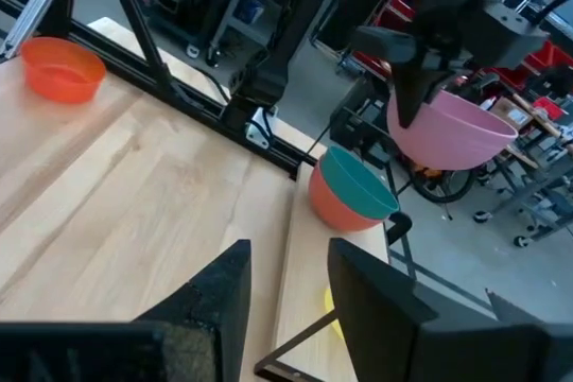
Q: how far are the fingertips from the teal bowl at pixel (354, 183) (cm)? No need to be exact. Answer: 43 cm.
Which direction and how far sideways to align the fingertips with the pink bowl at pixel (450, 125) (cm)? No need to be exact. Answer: Right 19 cm.
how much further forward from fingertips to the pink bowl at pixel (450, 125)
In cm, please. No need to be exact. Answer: 27 cm.
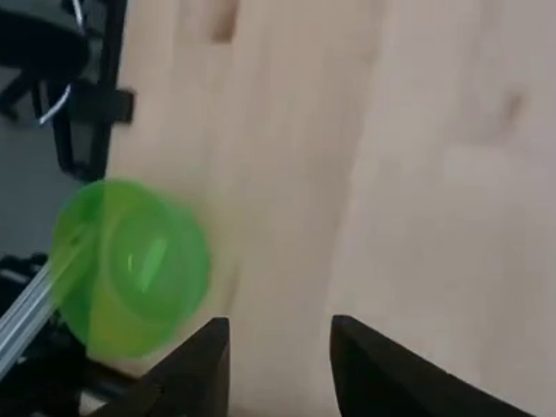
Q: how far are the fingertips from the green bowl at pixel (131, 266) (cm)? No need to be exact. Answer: 25 cm.
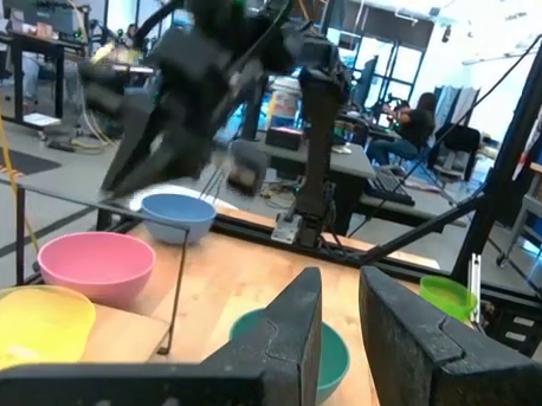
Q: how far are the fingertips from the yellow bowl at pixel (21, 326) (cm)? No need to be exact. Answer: 43 cm.
